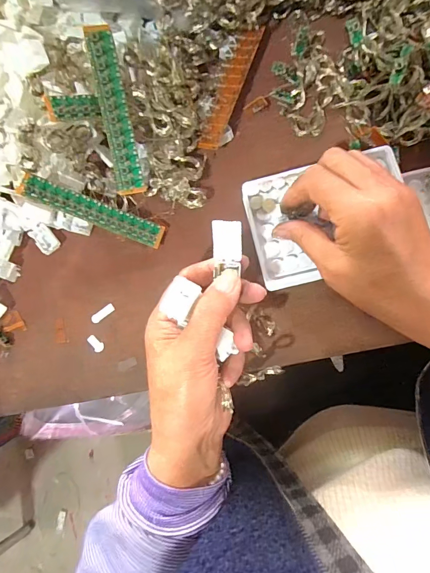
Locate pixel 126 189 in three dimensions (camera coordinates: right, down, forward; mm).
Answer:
(-75, -83, 306)

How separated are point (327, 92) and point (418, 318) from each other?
0.233 m

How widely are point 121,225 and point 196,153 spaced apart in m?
0.101

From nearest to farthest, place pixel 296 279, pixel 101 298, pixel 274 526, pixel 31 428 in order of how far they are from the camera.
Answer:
pixel 274 526 < pixel 296 279 < pixel 101 298 < pixel 31 428

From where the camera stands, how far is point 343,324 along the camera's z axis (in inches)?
12.31

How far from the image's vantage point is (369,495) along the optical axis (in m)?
0.271

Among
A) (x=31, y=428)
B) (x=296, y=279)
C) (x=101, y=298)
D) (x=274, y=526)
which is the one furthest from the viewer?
(x=31, y=428)

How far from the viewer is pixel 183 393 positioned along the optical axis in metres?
0.239

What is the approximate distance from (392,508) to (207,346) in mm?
176

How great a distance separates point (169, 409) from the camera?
0.783 ft

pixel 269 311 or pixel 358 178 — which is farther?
pixel 269 311

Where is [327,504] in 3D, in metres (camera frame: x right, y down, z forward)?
(0.084, 0.164, 0.271)

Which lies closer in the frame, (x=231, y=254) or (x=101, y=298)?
(x=231, y=254)

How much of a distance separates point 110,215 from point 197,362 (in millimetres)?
168

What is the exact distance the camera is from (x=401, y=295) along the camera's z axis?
0.234 meters

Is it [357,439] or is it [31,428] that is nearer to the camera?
[357,439]

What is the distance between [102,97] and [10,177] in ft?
0.393

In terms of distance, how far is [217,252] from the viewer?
255 mm

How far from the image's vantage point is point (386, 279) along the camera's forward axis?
23.3 cm

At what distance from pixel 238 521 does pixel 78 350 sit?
201mm

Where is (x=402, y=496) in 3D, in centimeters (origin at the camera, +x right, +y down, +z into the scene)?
(13.6, 15.2, 26.1)

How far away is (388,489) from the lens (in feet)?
0.892

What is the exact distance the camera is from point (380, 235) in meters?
0.226
